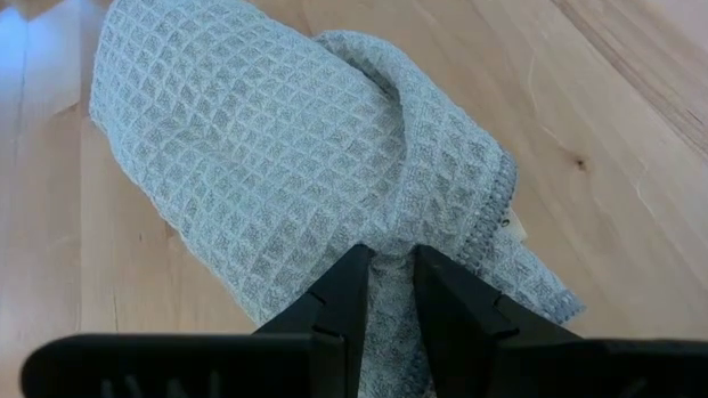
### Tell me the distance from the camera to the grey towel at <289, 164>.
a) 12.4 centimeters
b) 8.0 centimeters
a

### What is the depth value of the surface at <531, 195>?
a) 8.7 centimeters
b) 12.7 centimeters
b

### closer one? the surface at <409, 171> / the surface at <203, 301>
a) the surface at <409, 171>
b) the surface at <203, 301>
a

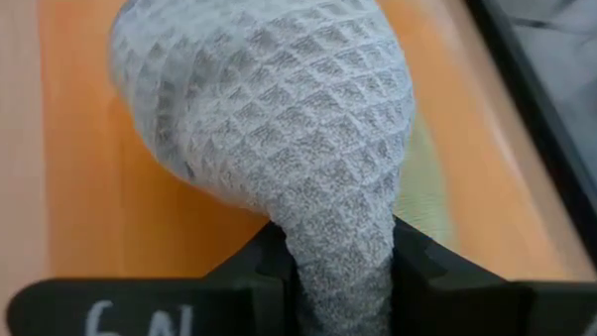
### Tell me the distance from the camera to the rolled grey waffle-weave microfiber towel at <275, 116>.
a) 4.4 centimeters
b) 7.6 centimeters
b

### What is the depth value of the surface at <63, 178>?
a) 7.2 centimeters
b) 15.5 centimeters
b

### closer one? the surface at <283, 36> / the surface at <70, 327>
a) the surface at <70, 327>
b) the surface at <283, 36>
a

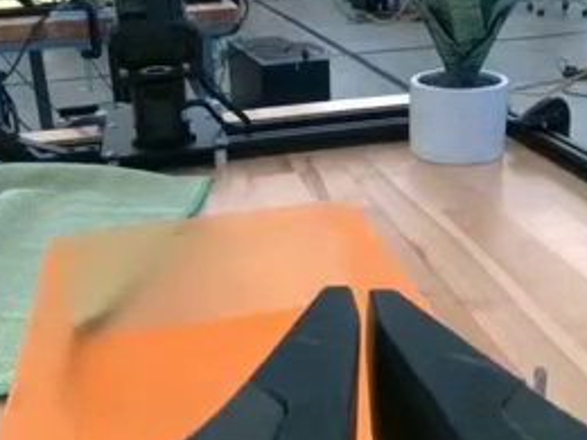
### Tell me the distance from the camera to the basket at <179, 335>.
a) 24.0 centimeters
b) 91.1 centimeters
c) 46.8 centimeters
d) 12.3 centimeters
c

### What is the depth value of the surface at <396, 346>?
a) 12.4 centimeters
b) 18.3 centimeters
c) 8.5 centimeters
c

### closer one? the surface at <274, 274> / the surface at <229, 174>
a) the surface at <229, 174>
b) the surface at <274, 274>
b

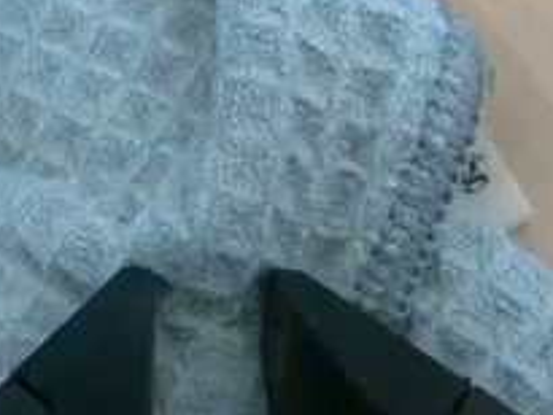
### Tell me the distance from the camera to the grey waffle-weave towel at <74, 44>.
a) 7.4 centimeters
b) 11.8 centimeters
b

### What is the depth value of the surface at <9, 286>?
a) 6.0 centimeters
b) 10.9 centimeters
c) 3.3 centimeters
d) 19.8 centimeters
b

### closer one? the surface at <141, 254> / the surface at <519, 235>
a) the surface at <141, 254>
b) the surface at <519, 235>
a

